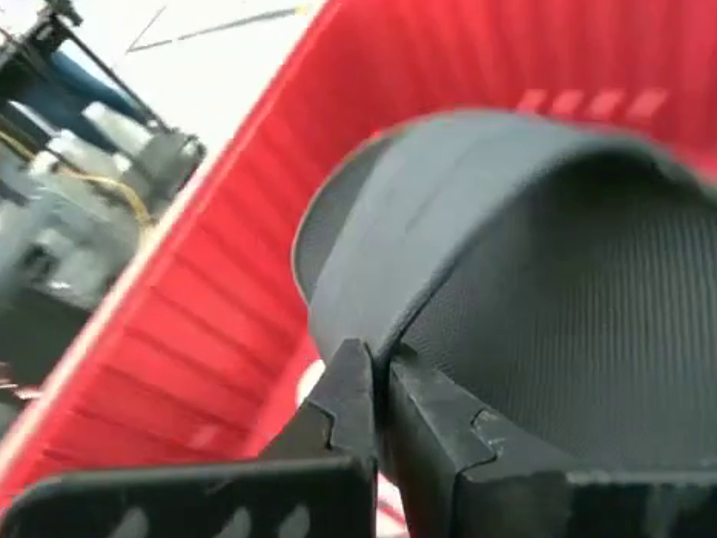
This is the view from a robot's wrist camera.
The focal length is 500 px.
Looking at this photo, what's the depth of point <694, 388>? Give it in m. Roughly 0.148m
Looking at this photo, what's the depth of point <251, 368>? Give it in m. Roughly 0.455m
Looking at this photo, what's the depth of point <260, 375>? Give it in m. Roughly 0.467m
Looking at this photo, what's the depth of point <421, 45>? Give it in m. Roughly 0.470m
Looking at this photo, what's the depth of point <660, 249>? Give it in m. Roughly 0.159m
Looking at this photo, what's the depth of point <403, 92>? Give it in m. Roughly 0.527m
